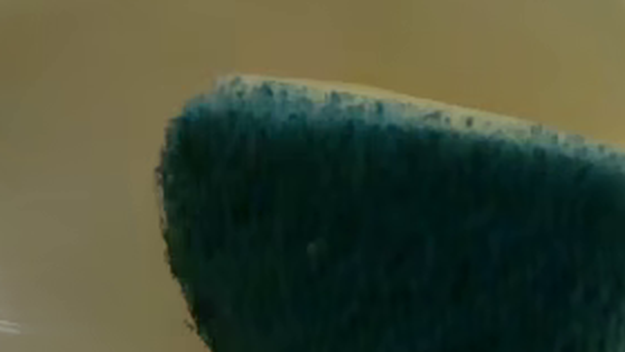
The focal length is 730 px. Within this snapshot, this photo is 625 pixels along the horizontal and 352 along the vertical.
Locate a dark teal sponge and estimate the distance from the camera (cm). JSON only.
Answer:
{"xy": [451, 310], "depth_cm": 6.3}

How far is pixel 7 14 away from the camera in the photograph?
0.269ft

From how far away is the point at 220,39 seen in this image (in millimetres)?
83

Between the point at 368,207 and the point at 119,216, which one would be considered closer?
the point at 368,207

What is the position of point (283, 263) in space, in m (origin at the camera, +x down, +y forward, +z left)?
(0.008, 0.068, 0.002)

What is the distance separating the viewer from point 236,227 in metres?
0.070

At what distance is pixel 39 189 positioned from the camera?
0.086 metres

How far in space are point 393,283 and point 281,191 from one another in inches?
0.52

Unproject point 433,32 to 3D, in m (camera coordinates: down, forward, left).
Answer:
(-0.016, 0.083, -0.014)

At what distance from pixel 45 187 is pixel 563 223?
5.6cm

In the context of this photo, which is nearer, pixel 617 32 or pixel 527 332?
pixel 527 332

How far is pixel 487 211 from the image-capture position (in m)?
0.063

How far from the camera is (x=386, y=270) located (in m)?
0.064

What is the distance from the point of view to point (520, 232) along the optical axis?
0.062 meters

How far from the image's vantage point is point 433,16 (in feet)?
0.273
